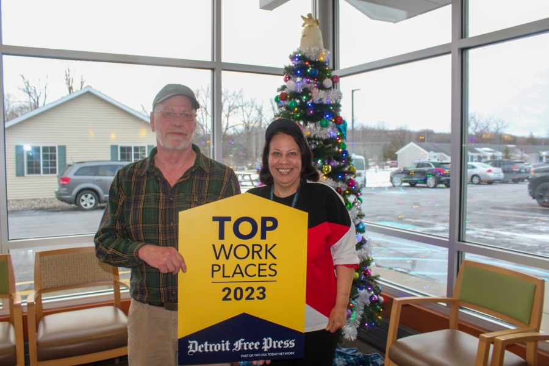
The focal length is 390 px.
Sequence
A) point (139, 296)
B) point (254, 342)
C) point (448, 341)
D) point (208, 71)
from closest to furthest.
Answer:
point (254, 342) < point (139, 296) < point (448, 341) < point (208, 71)

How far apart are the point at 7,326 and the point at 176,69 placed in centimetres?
262

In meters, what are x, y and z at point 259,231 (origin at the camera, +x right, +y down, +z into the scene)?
(-0.05, 0.16, 1.32)

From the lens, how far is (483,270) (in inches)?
107

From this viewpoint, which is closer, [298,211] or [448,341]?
[298,211]

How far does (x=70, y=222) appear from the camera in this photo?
12.0ft

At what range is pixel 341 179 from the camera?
10.7ft

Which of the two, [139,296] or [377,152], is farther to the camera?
[377,152]

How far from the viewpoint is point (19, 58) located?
3373 millimetres

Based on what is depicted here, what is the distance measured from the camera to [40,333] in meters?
2.67

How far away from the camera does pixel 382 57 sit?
13.1 feet

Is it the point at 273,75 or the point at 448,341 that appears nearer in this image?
the point at 448,341

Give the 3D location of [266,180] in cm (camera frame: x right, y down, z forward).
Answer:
(-3, -1, 178)

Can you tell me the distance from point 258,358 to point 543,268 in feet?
7.85

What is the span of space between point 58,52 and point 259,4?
204 centimetres

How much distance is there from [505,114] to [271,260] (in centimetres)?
259

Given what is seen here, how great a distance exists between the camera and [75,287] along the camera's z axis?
3.20 m

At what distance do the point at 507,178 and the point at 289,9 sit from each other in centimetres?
287

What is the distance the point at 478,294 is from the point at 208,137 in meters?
2.86

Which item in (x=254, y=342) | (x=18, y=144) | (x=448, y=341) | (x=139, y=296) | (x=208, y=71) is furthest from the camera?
(x=208, y=71)

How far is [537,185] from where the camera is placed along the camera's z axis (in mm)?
2863

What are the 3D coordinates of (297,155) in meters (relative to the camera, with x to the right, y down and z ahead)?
(0.10, -0.12, 1.65)

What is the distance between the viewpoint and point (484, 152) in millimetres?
3160
